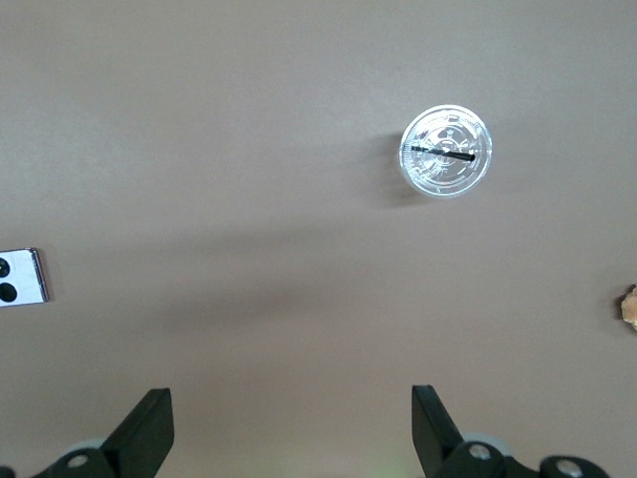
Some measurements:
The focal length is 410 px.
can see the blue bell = no
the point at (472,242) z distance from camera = 59.1 centimeters
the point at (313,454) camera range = 66.3 centimeters
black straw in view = yes
